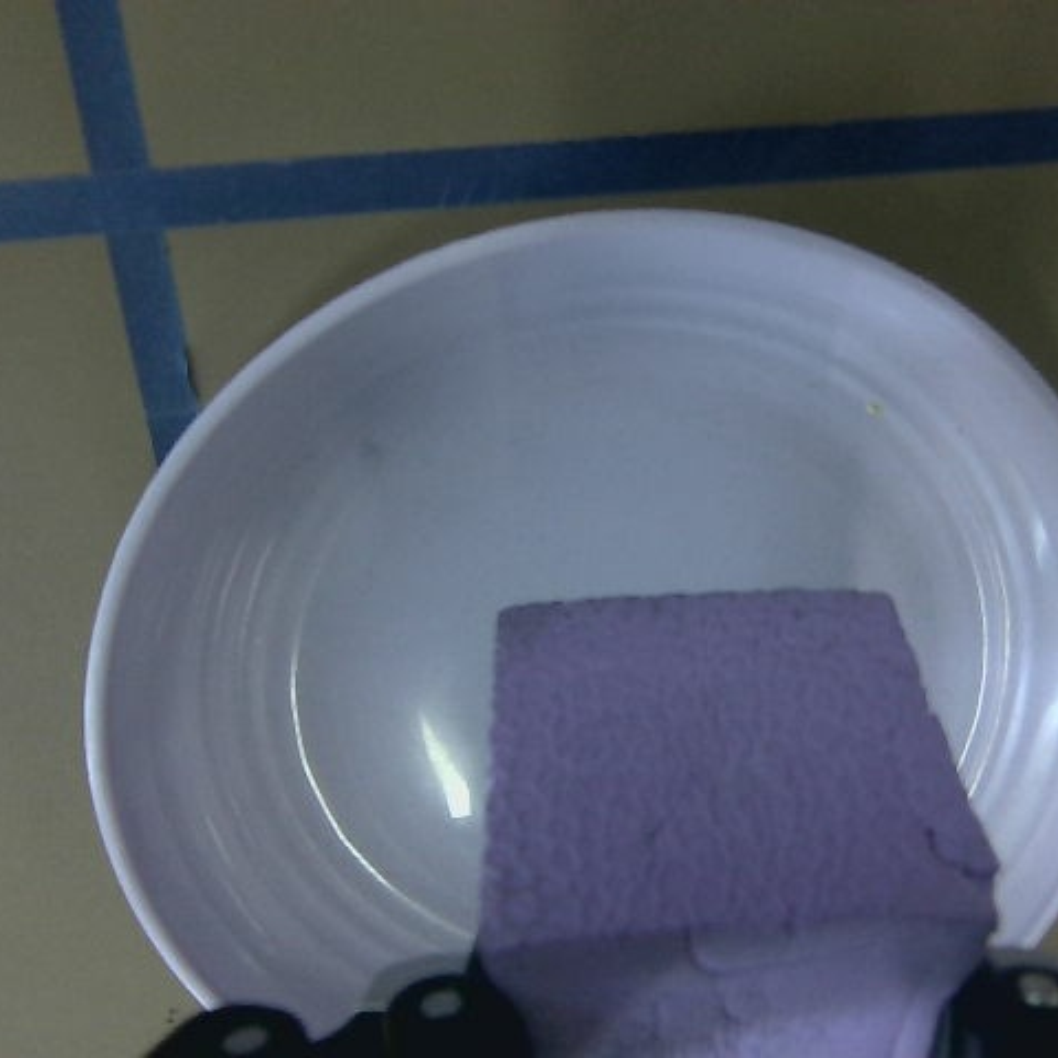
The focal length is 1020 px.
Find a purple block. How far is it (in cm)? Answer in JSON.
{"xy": [739, 865], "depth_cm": 11.2}
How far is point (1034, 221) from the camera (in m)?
0.198
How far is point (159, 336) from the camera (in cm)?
18.5
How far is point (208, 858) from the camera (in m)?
0.201
